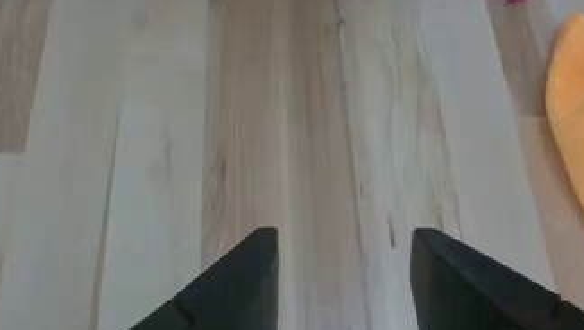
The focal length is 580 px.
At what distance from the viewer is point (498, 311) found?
7.2 cm

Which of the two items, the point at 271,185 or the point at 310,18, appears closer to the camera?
the point at 271,185

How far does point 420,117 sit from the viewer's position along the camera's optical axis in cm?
32.3

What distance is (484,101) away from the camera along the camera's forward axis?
33.4cm

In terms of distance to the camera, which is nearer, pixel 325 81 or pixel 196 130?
pixel 196 130

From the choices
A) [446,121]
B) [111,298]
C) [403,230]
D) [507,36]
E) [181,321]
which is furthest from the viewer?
[507,36]

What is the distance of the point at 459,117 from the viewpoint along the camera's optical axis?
0.327m

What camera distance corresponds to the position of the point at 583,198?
0.306 m

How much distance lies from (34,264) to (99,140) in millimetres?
67

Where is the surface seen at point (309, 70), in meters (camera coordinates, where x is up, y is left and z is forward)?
(0.053, -0.009, 0.327)

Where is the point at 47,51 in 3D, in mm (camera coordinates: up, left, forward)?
(61, 131, 310)

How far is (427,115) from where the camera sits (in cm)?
32.5

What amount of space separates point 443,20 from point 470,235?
0.139 meters

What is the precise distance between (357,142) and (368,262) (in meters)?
0.066

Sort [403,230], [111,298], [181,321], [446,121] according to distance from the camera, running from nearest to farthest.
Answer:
[181,321]
[111,298]
[403,230]
[446,121]

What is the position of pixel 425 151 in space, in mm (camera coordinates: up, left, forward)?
(7, -72, 315)

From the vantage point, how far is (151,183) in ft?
0.937

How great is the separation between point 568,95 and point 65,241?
0.277m

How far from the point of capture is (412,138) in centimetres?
31.7

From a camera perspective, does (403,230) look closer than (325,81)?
Yes

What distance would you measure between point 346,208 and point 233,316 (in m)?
0.226

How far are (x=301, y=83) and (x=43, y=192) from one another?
0.473 ft

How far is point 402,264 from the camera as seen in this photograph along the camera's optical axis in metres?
0.285
